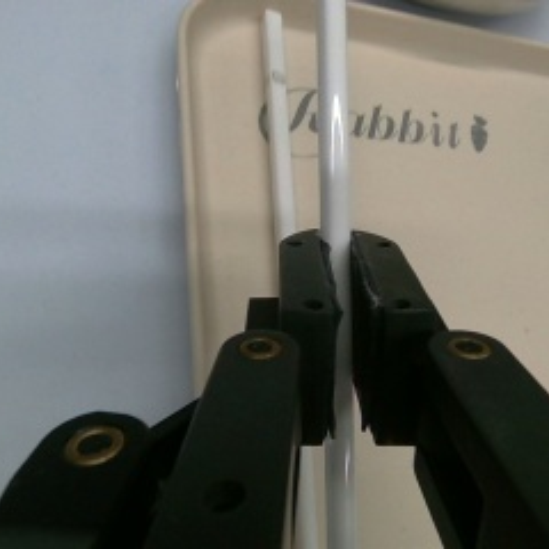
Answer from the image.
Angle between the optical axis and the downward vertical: 28°
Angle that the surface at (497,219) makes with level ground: 1°
